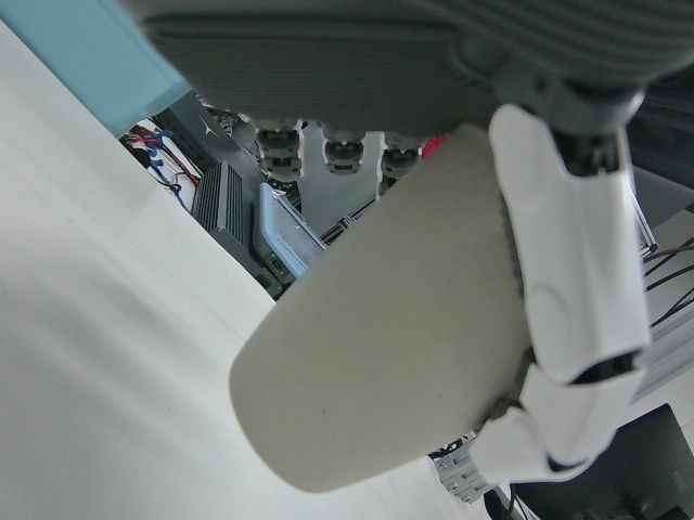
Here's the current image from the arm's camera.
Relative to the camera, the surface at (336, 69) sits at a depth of 8.4 centimetres.
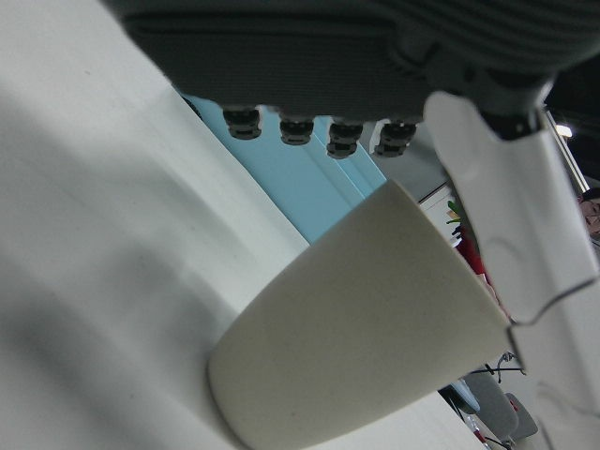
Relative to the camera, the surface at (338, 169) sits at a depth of 49.8 centimetres.
